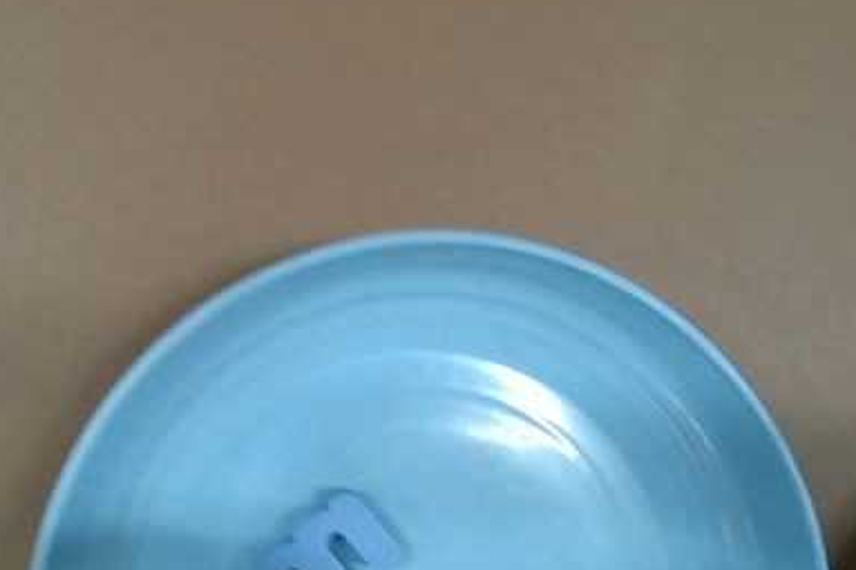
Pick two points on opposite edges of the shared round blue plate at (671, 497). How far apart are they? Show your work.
Actual size ≈ 18.6 cm
Edges: (41, 530), (819, 530)
Size in the image = 819 − 41 = 778 px
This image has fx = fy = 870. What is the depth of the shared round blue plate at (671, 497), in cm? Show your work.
Depth = focal length × actual size / size in the image = 870 × 18.6 / 778 = 20.8 cm
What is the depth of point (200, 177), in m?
0.233
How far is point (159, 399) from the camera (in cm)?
21.0
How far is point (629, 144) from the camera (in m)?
0.240
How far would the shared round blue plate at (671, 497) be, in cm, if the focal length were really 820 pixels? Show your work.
Depth = focal length × actual size / size in the image = 820 × 18.6 / 778 = 19.6 cm
